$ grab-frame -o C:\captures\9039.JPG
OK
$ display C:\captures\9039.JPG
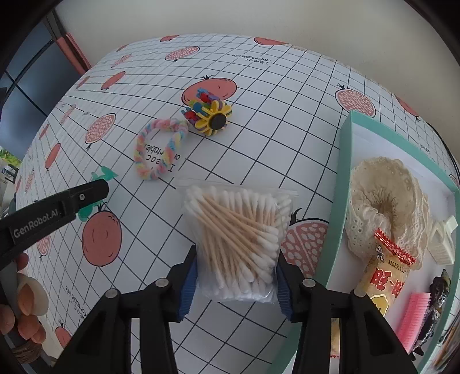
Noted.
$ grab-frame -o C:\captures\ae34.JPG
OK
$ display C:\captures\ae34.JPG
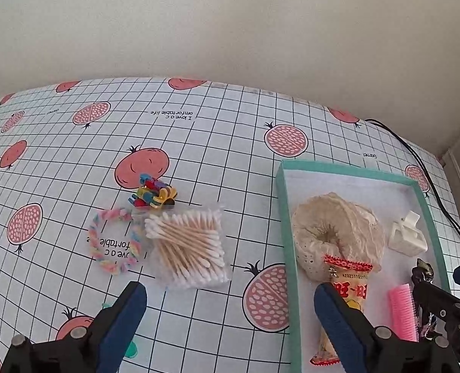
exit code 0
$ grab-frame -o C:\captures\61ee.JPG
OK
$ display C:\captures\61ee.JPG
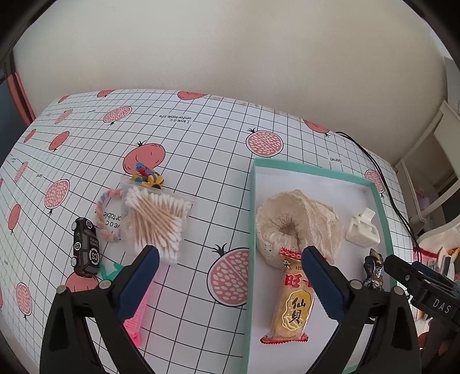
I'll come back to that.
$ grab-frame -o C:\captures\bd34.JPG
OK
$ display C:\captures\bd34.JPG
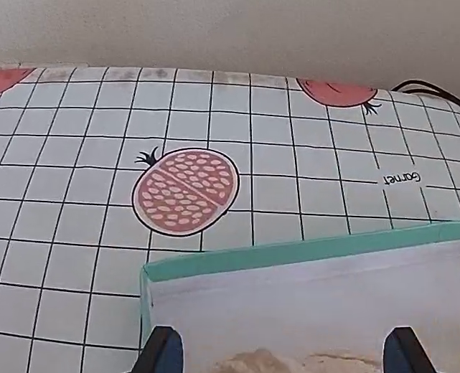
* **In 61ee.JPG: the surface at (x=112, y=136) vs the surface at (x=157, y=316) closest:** the surface at (x=157, y=316)
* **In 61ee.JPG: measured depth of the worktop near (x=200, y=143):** 297 mm
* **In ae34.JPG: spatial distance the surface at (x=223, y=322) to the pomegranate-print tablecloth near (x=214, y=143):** 217 mm
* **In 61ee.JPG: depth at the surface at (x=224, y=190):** 253 mm
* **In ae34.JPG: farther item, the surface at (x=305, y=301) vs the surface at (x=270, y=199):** the surface at (x=270, y=199)
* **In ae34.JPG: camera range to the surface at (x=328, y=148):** 340 mm
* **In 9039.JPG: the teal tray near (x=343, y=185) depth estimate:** 117 mm
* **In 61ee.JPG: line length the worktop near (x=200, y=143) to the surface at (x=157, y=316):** 271 mm
